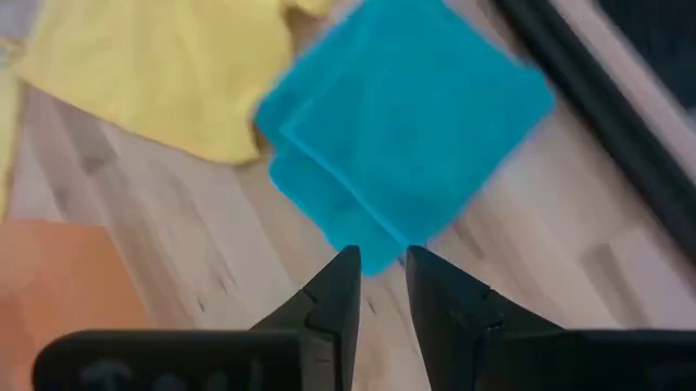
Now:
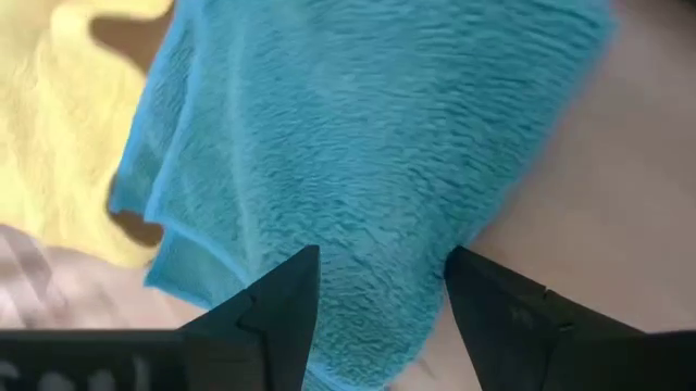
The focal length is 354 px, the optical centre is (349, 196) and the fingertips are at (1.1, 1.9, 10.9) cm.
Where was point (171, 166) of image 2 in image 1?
[310, 109]
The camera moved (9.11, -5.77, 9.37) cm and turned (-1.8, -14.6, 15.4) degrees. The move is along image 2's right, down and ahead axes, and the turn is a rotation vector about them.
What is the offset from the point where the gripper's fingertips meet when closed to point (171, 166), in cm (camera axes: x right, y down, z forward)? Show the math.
In image 1: (310, 109)
Lens distortion: small
With the camera's turn undone = (310, 109) rotated by (1.8, 14.6, -15.4) degrees = (376, 99)
Disparity in x = 376 − 171 = 205 px
Pixels from centre = 376 − 349 = 27 px
Depth = (focal length × move right − pixels from centre × move ahead) / disparity = (354 × 9.11 − 27 × 9.37) / 205 = (3224.94 − 252.99) / 205 = 2971.95 / 205 = 14.5 cm
Right of the camera = (x − centre x) × depth / focal length = (171 − 349) × 14.5 / 354 = -7.3 cm
Down from the camera = (y − centre y) × depth / focal length = (166 − 196) × 14.5 / 354 = -1.2 cm
From the fingertips = (right, down, depth) − fingertips = (-7.3, -1.2, 14.5) − (1.1, 1.9, 10.9) = (-8.4, -3.1, 3.6) cm
Would the fingertips close on that exact spot? no
